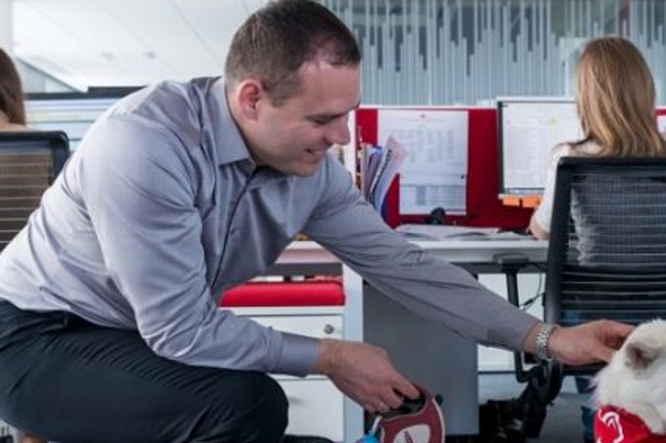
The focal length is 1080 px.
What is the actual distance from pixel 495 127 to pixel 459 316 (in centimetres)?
179

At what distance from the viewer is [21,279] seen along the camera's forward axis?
6.76ft

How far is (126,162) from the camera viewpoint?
184 cm

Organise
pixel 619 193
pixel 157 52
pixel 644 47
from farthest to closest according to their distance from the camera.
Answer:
pixel 157 52, pixel 644 47, pixel 619 193

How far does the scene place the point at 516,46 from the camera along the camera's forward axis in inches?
294

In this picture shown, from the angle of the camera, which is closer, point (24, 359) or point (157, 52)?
point (24, 359)

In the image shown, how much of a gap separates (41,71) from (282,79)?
549 inches

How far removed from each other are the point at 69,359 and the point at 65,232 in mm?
230

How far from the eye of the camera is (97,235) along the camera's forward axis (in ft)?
6.20

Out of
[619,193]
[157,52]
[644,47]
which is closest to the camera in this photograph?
[619,193]

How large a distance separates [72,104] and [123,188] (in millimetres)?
2107

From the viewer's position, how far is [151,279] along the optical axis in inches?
71.6

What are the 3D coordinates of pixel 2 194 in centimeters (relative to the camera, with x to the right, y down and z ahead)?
(-82, -6, 284)

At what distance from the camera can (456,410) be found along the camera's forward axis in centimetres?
385

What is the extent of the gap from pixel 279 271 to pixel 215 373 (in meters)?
1.37

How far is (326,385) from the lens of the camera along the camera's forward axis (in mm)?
3066

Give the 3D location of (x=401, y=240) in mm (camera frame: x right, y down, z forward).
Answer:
(144, 39, 2246)

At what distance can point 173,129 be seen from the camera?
6.28 ft

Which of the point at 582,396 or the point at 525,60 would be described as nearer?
the point at 582,396

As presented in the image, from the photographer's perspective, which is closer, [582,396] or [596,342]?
[596,342]

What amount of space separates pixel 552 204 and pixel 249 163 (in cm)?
115

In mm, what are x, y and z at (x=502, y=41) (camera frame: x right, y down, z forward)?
(1177, -1253, 7463)

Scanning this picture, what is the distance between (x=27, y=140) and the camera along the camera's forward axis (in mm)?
2764
